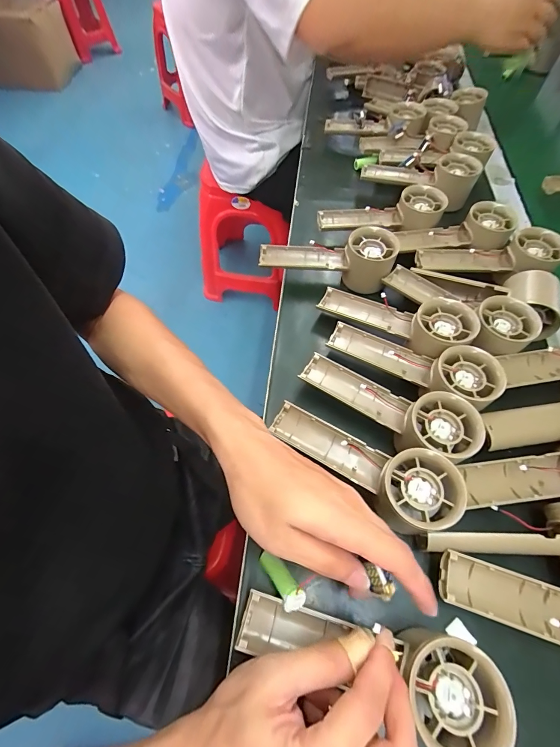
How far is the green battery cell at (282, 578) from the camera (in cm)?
24.4
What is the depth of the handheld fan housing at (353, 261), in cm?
40.6
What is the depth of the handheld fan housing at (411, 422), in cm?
30.6
